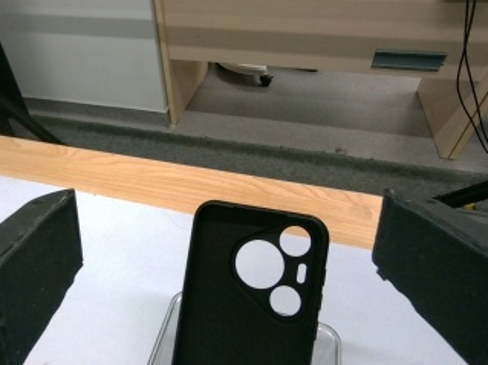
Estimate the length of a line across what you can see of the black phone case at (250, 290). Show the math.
True size: about 7.8 cm
Edge pixels: (185, 281), (320, 300)
Size in the image = sqrt((320 - 185)^2 + (300 - 281)^2) = 136 px
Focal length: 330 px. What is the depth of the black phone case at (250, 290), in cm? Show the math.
Depth = focal length * true size / size in the image = 330 * 7.8 / 136 = 18.9 cm
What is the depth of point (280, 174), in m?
1.34
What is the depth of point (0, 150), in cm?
49.6
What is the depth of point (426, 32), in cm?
105.4
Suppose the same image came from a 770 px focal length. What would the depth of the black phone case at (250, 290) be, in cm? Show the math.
Depth = focal length * true size / size in the image = 770 * 7.8 / 136 = 44.2 cm
